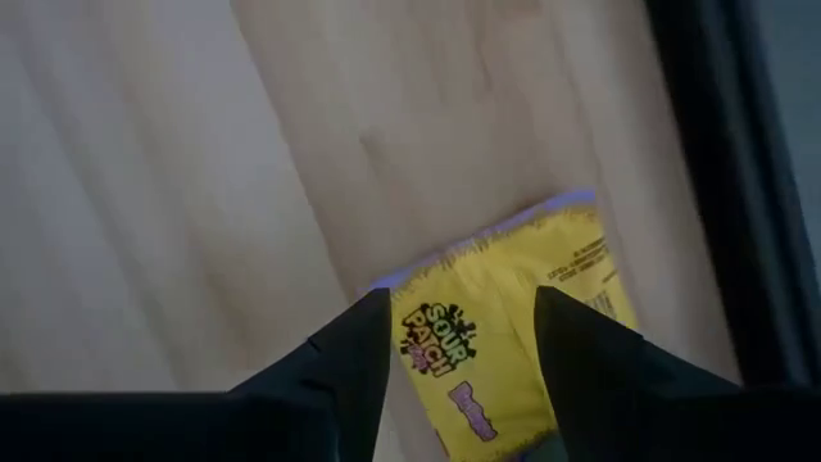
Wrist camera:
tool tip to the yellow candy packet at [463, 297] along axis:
0.7 in
